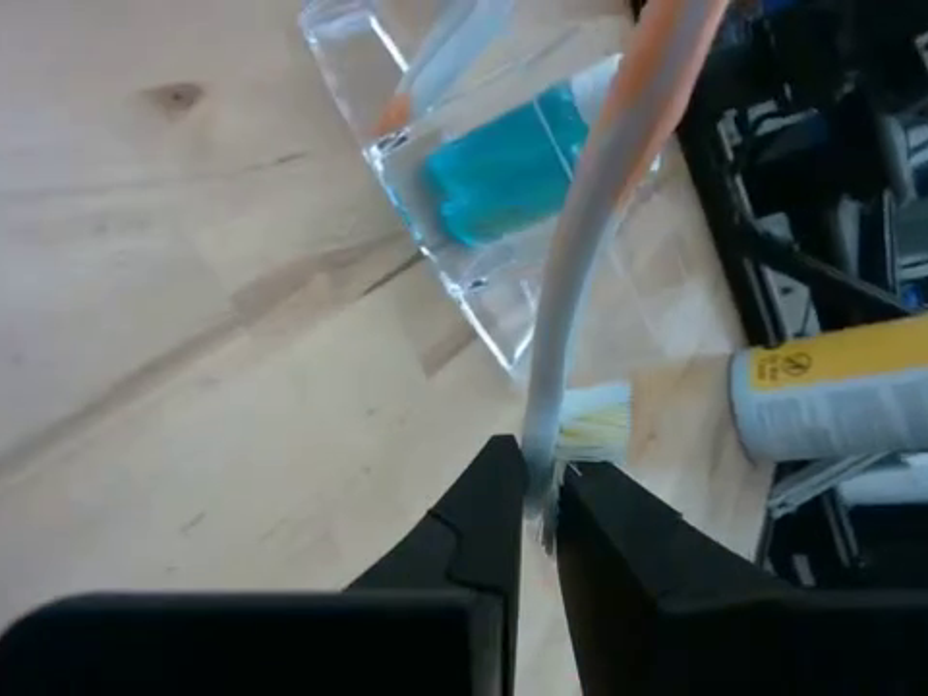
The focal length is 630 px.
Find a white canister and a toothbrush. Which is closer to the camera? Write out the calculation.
White canister: at (925, 383), depth ≈ 46.3 cm
Toothbrush: at (671, 39), depth ≈ 6.0 cm
Comparison: 6.0 < 46.3
Closer to the camera: toothbrush
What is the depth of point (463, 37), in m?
0.242
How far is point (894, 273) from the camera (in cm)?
88.3
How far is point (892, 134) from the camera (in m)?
0.769
